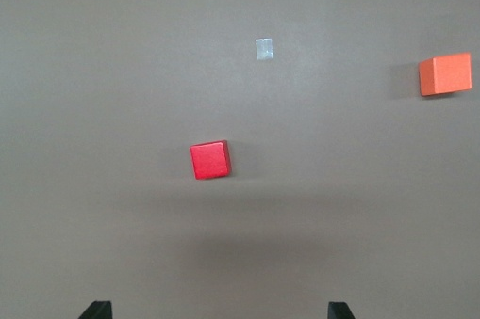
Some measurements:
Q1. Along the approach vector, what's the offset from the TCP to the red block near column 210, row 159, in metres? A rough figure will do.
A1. 0.37

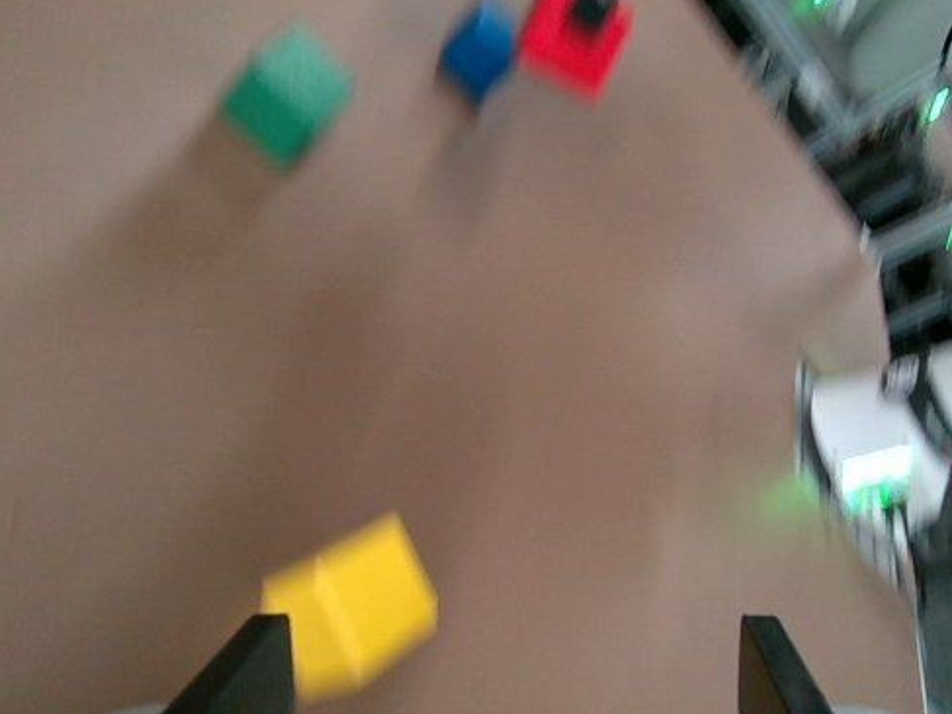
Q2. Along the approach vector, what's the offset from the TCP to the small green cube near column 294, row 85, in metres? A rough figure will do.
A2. 0.30

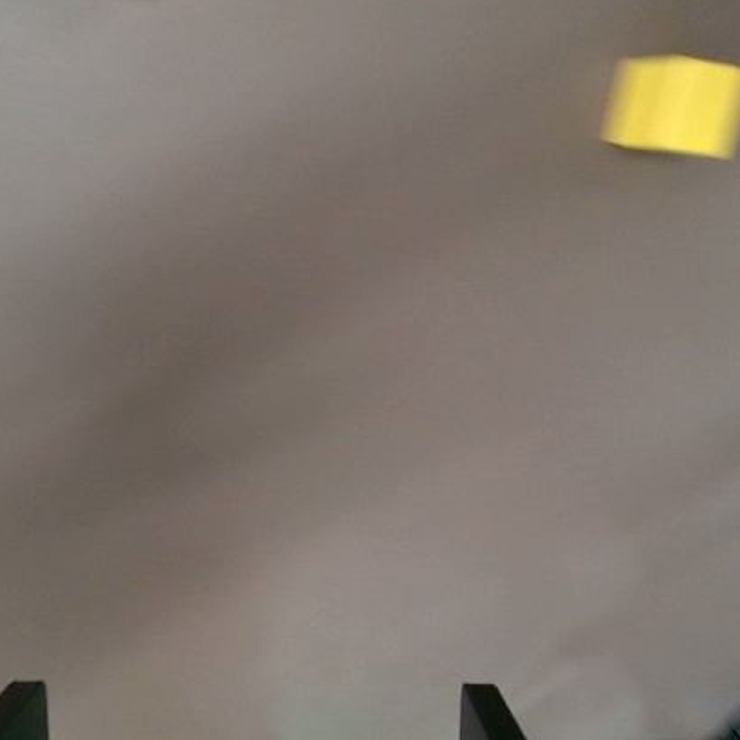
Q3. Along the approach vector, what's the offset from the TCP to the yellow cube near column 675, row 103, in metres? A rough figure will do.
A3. 0.28

